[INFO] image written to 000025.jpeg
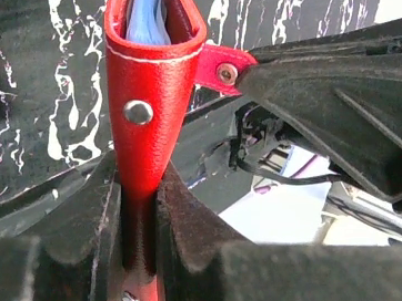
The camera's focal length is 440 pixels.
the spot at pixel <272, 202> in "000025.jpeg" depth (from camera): 57.5 centimeters.
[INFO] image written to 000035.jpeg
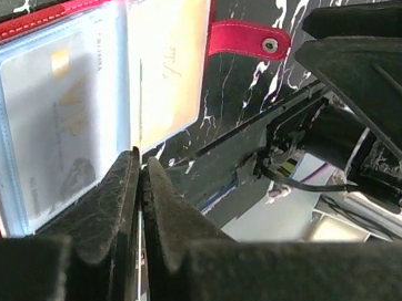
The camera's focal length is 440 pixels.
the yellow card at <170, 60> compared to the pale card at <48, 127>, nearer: The pale card.
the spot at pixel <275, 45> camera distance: 26.1 centimeters.
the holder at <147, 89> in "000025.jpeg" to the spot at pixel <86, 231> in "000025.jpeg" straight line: 3.3 centimeters.
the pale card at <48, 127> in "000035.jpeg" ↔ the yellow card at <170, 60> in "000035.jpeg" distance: 7.7 centimeters.
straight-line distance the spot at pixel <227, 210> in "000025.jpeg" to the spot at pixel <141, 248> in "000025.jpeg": 35.3 centimeters.
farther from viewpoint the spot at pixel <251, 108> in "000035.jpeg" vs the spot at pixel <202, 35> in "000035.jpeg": The spot at pixel <251, 108> in "000035.jpeg".
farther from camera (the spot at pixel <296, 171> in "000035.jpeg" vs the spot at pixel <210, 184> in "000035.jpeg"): The spot at pixel <296, 171> in "000035.jpeg".
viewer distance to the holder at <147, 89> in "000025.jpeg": 9.3 centimeters.
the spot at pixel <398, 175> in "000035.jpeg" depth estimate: 43.6 centimeters.
